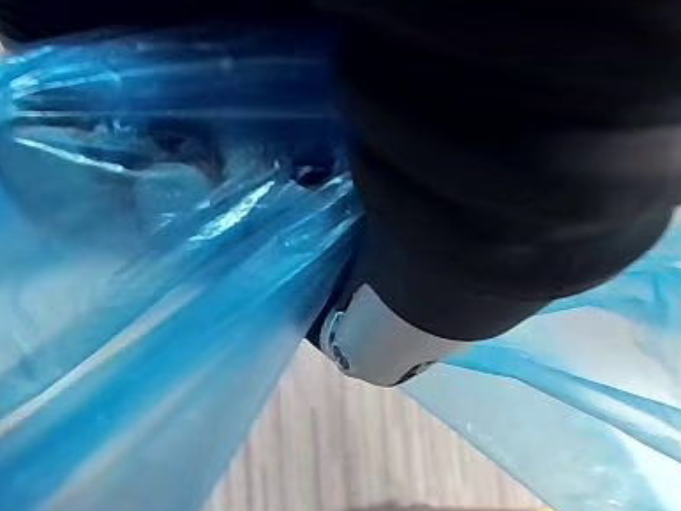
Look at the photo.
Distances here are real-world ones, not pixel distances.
**Between the spot at pixel (251, 481) and the spot at pixel (231, 510), what's the distance? No need to be exact. Use a full sentence.**
The segment joining the spot at pixel (251, 481) and the spot at pixel (231, 510) has a length of 5 centimeters.

**What distance separates the spot at pixel (374, 353) from the camera? No need to be exact. Use a full sentence.**
Seen from the camera, the spot at pixel (374, 353) lies at a depth of 10 centimeters.

**How much is the distance from the spot at pixel (447, 180) to the spot at pixel (37, 473)? No need to be exact. Use a full sentence.**
From the spot at pixel (447, 180) to the spot at pixel (37, 473) it is 10 centimeters.

